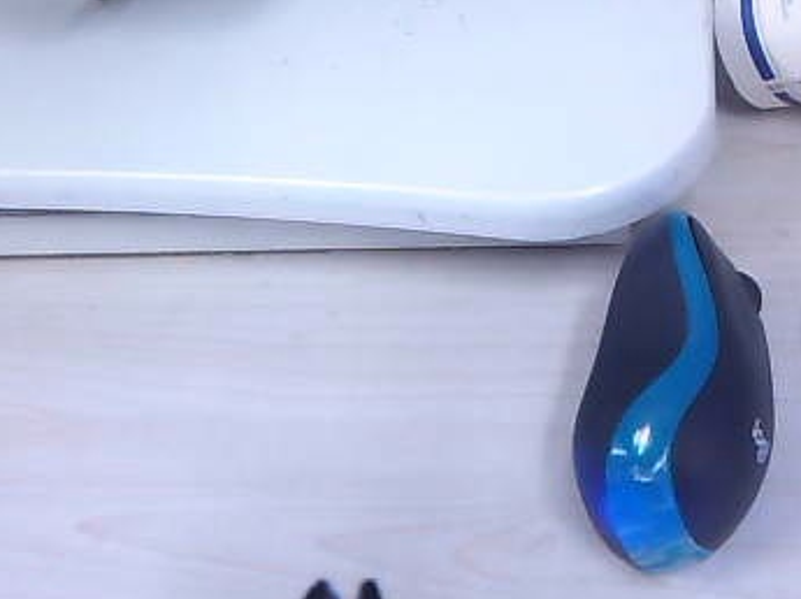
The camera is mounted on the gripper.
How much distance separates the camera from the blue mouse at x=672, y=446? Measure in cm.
24.4 cm
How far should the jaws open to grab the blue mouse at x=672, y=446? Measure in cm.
4.6 cm
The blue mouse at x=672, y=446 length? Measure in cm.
8.3 cm
